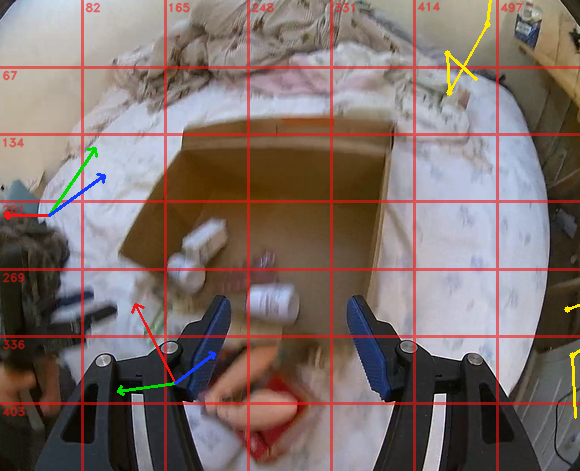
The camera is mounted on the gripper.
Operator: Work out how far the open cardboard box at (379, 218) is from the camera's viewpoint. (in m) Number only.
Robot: 0.191
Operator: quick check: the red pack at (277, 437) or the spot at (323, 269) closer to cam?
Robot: red pack at (277, 437)
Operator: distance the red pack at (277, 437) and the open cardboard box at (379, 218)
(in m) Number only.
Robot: 0.217
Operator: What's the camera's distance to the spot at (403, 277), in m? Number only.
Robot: 0.256
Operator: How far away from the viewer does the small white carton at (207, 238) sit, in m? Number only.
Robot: 0.292
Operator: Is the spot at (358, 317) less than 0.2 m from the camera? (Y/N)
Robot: Y.
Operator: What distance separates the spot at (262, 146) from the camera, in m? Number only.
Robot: 0.270
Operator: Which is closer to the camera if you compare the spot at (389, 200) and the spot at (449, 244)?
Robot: spot at (449, 244)
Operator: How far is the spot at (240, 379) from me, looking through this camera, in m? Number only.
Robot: 0.197
